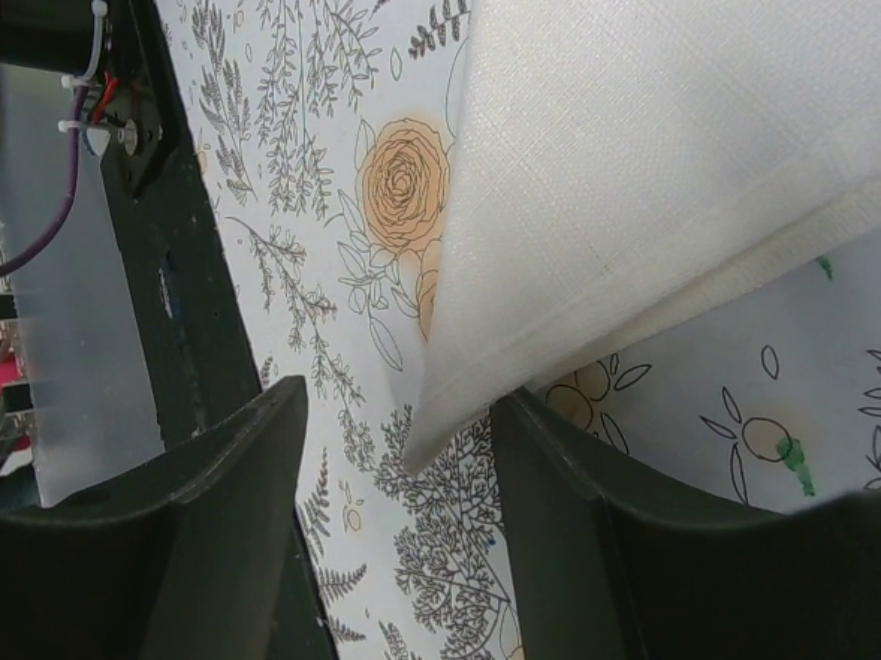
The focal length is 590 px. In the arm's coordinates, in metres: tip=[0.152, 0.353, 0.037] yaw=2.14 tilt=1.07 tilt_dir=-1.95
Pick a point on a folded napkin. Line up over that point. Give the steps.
Folded napkin: at (643, 142)
Going straight down, the gripper lands at: (424, 383)
Offset right in the image ≈ 0.054 m
Offset up in the image ≈ 0.055 m
Image right, in the arm's axes = (cos(yaw), sin(yaw)) = (cos(2.14), sin(2.14)) = (-0.539, 0.842)
Image up, in the arm's axes = (-sin(yaw), cos(yaw)) = (-0.842, -0.539)
Move = offset right × image right + offset up × image up = 0.054 × (-0.539, 0.842) + 0.055 × (-0.842, -0.539) = (-0.075, 0.016) m
New position = tip + move = (0.152, 0.353) + (-0.075, 0.016) = (0.077, 0.369) m
Distance to move = √((-0.075)² + 0.016²) = 0.077 m
Already lined up (within 0.02 m)? 0.077 ≥ 0.02, so no
